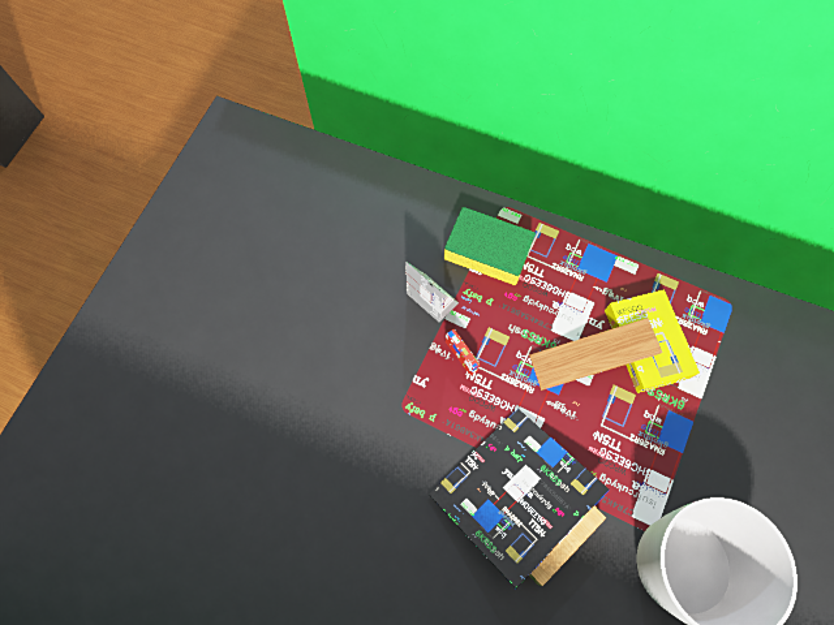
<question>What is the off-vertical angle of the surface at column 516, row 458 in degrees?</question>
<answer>75</answer>
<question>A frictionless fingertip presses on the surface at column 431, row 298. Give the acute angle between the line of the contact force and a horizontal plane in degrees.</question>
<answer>0</answer>
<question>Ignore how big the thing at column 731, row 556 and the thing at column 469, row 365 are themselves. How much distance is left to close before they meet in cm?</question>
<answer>28.0</answer>
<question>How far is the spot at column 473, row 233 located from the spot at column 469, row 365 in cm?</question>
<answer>19.2</answer>
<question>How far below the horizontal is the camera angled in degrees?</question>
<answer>69</answer>
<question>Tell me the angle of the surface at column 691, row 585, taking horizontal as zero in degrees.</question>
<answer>0</answer>
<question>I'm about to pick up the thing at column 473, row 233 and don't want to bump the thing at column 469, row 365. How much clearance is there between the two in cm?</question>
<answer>10.6</answer>
